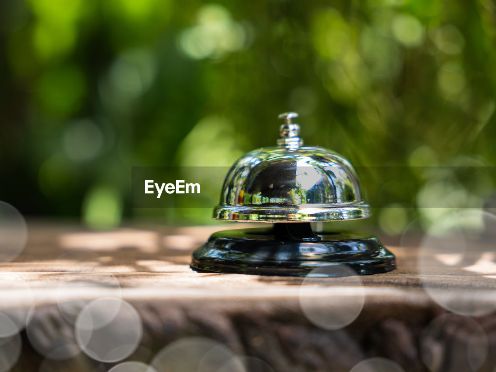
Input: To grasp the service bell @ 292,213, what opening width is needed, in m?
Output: 0.069 metres
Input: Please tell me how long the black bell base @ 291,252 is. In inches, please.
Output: 3.3 inches
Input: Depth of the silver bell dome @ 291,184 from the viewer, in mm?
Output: 279 millimetres
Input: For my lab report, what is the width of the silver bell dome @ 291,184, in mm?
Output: 57 millimetres
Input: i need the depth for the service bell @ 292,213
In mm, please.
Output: 274 millimetres
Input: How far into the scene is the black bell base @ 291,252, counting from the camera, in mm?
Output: 278 millimetres
